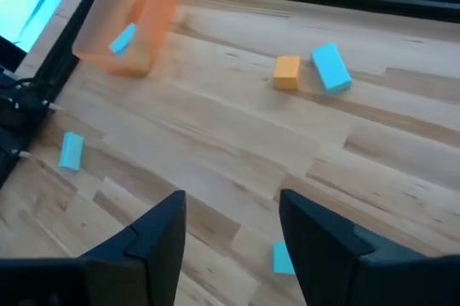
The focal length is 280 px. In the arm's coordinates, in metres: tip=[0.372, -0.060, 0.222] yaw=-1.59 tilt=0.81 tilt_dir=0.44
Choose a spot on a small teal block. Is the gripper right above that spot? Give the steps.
Small teal block: pixel (330, 66)
Where the gripper would land: (306, 235)
Gap right in the picture ≈ 0.051 m
Gap up in the picture ≈ 0.199 m
Picture right, in the arm's axes = (cos(yaw), sin(yaw)) = (cos(-1.59), sin(-1.59)) = (-0.019, -1.000)
Picture up, in the arm's axes = (-sin(yaw), cos(yaw)) = (1.000, -0.019)
Move = gap right * picture right + gap up * picture up = 0.051 * (-0.019, -1.000) + 0.199 * (1.000, -0.019) = (0.198, -0.055) m
New position = tip + move = (0.372, -0.060) + (0.198, -0.055) = (0.570, -0.115) m
Length of the move = sqrt(0.198^2 + (-0.055)^2) = 0.205 m
Lined up (within 0.02 m)? 0.205 >= 0.02, so no
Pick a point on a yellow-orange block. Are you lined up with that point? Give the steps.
Yellow-orange block: pixel (286, 69)
Where the gripper would land: (306, 235)
Gap right in the picture ≈ 0.001 m
Gap up in the picture ≈ 0.198 m
Picture right, in the arm's axes = (cos(yaw), sin(yaw)) = (cos(-1.59), sin(-1.59)) = (-0.019, -1.000)
Picture up, in the arm's axes = (-sin(yaw), cos(yaw)) = (1.000, -0.019)
Move = gap right * picture right + gap up * picture up = 0.001 * (-0.019, -1.000) + 0.198 * (1.000, -0.019) = (0.198, -0.005) m
New position = tip + move = (0.372, -0.060) + (0.198, -0.005) = (0.570, -0.065) m
Length of the move = sqrt(0.198^2 + (-0.005)^2) = 0.198 m
Lined up (within 0.02 m)? 0.198 >= 0.02, so no
